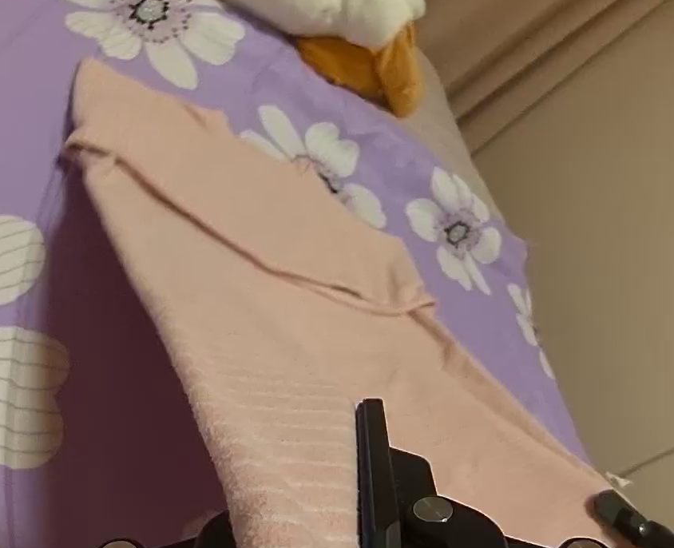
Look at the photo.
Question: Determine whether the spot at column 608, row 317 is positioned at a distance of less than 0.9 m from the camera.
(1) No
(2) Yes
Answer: 1

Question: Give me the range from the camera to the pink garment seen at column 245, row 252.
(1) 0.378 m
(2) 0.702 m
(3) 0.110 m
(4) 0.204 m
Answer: 1

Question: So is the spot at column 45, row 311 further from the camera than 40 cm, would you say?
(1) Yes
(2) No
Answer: 2

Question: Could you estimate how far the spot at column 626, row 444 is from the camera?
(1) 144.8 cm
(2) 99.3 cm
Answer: 2

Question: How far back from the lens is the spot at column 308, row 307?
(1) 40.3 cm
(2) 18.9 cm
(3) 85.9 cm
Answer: 1

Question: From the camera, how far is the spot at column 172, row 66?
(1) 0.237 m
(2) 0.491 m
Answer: 2

